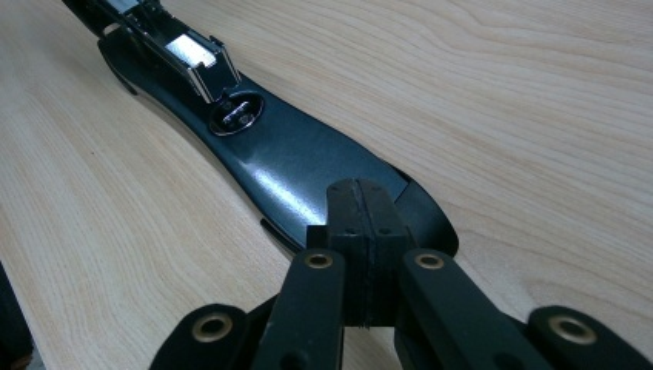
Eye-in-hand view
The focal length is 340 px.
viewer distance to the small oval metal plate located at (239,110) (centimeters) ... 15.3
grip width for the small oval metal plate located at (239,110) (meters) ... 0.023
